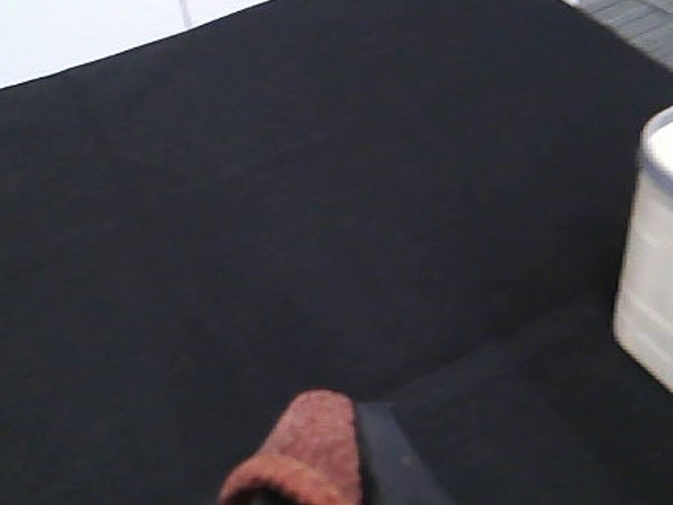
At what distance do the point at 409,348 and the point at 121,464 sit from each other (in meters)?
0.257

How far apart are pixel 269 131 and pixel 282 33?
208 mm

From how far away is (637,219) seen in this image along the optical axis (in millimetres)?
569

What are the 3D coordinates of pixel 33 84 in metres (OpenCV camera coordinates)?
(-0.384, -0.213, 0.996)

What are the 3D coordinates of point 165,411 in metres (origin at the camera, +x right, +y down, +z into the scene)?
(-0.143, 0.134, 0.654)

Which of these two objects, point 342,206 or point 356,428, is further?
point 342,206

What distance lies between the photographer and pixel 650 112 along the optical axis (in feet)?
2.874

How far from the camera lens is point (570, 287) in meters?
0.714

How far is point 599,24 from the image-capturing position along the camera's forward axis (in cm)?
100.3

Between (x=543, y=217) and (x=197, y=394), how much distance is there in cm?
37.8

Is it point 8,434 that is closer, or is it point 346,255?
point 8,434

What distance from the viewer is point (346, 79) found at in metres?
0.960

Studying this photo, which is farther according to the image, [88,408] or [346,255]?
[346,255]

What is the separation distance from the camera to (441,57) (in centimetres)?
98.1

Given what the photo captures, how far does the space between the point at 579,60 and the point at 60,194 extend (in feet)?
2.065

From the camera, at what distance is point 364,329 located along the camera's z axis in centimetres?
69.6

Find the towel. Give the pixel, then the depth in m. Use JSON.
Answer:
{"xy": [307, 466], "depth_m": 0.095}

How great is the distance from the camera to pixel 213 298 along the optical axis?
28.91 inches
